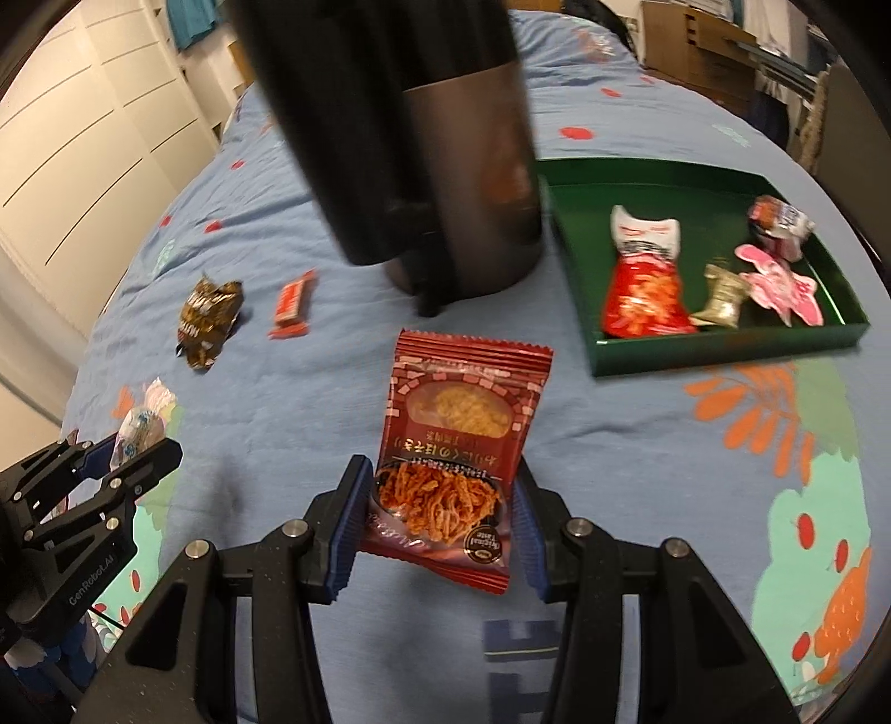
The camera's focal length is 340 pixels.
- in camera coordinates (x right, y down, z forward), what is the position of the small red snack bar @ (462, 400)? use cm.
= [0.9, 0.9, 11.3]
